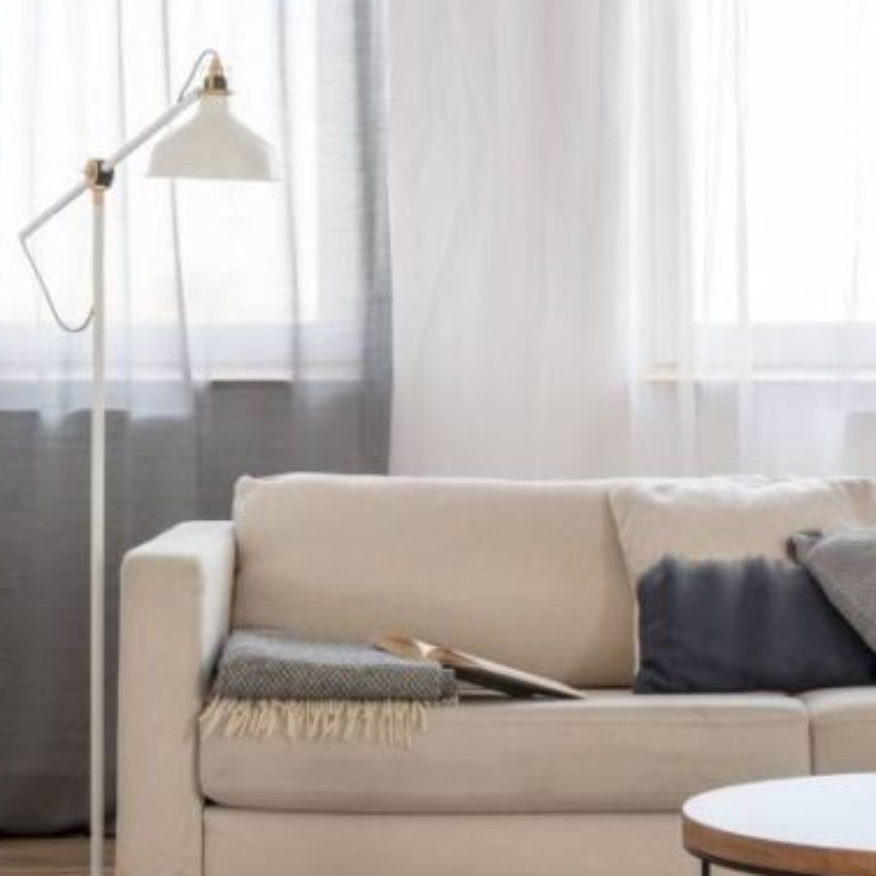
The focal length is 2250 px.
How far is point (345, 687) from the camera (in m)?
3.467
